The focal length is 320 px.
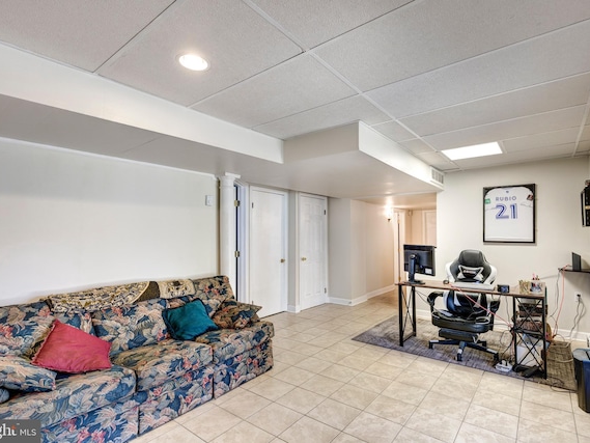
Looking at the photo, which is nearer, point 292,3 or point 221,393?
point 292,3

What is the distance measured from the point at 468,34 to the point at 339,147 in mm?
1437

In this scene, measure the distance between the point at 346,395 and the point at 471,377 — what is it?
133 centimetres

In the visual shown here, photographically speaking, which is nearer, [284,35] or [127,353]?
[284,35]

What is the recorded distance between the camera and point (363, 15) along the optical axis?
1508 mm

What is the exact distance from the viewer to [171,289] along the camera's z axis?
331cm

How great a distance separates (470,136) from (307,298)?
3925 millimetres

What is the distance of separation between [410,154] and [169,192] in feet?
9.56

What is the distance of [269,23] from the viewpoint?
5.15 ft

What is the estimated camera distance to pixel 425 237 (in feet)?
28.1

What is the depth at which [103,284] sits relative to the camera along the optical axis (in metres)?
3.14

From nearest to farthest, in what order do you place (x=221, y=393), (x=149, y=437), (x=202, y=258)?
(x=149, y=437), (x=221, y=393), (x=202, y=258)

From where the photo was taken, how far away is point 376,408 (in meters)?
2.59

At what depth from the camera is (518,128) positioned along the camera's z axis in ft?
9.93

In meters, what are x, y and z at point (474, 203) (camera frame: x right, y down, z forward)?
(2.78, -0.27, 4.95)

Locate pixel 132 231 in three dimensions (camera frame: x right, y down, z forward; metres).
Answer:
(-1.69, 0.11, 3.38)

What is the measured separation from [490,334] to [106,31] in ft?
17.5

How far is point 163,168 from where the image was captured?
3.66m

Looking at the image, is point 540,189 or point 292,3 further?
point 540,189

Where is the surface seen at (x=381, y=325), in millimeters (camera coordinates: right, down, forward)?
(1321, 1587, 4918)

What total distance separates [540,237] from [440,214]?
1.38 meters

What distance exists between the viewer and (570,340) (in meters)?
4.13

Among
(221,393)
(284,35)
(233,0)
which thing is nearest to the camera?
(233,0)
